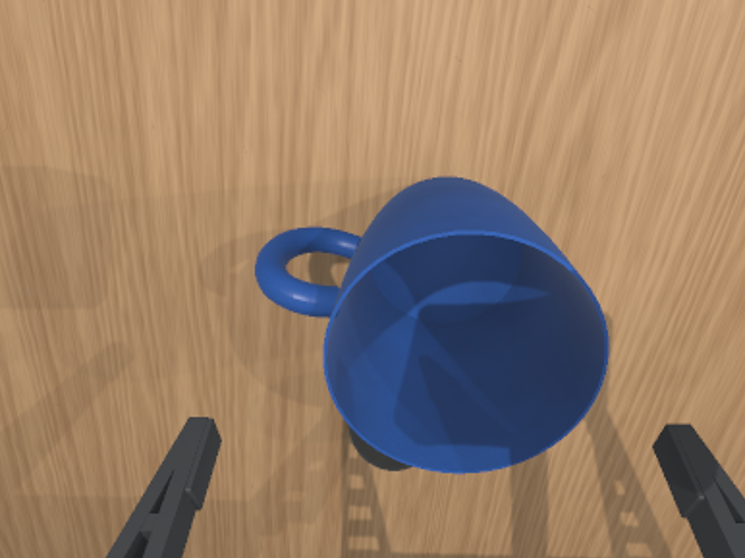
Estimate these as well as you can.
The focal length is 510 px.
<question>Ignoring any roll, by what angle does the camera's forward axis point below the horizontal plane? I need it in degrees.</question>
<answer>67 degrees.</answer>
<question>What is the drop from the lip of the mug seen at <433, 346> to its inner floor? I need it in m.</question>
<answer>0.088 m.</answer>
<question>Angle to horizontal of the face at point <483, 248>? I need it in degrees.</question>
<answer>0 degrees.</answer>
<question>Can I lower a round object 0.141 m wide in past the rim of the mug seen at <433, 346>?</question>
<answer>No.</answer>
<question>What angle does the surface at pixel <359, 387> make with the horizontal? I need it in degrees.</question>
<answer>89 degrees.</answer>
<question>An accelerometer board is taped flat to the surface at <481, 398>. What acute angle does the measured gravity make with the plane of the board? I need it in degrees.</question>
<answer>2 degrees.</answer>
